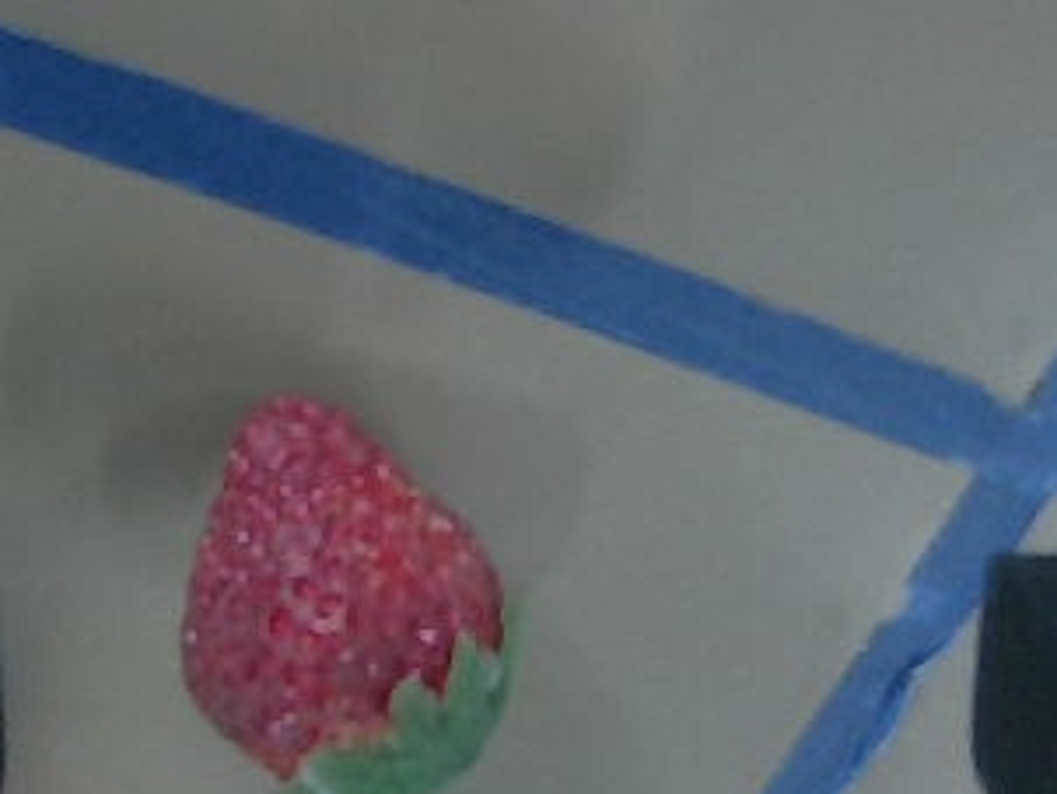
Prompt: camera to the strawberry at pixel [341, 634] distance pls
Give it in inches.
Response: 6in.

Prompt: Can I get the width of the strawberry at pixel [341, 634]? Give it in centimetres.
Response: 3cm.

